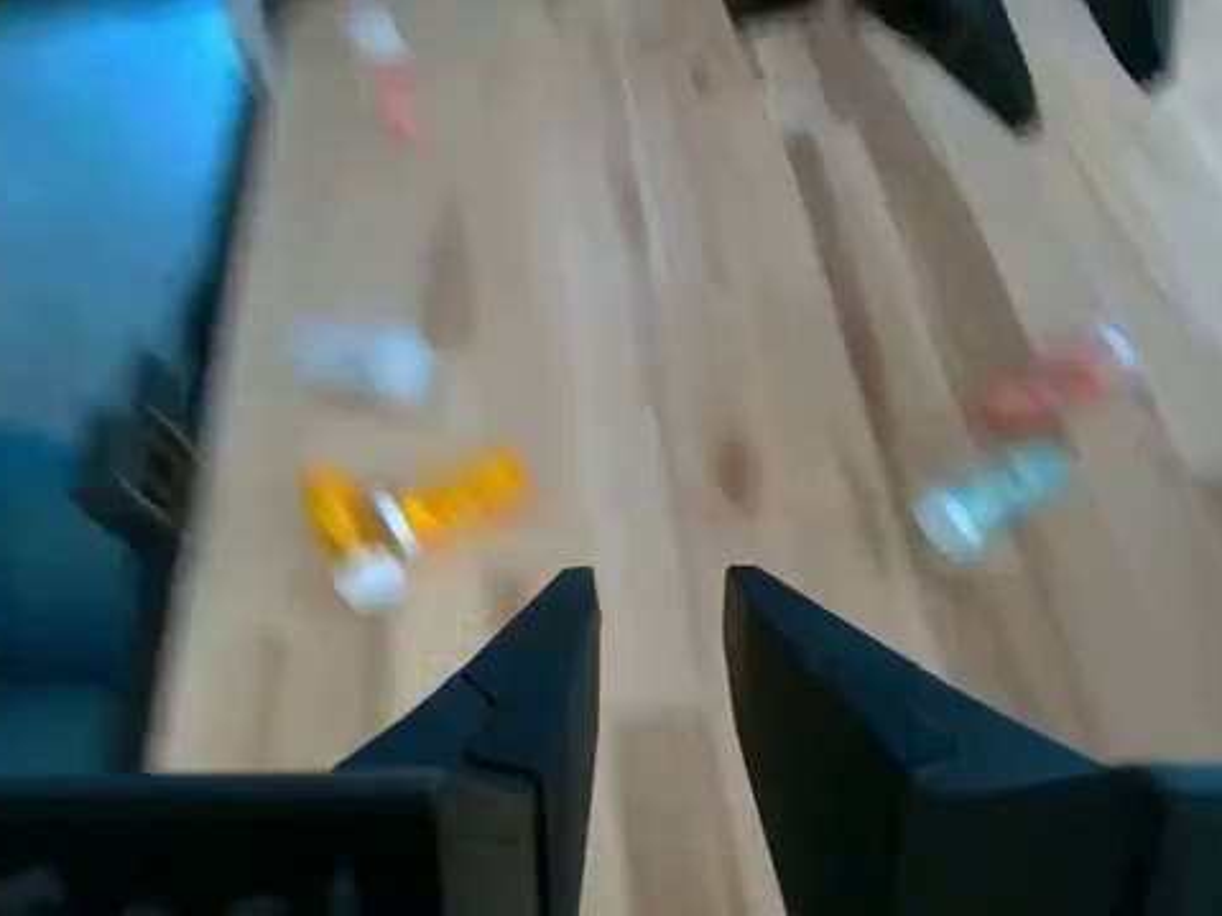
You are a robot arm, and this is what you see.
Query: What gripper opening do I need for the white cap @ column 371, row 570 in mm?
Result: 29 millimetres.
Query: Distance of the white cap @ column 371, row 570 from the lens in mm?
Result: 351 millimetres.
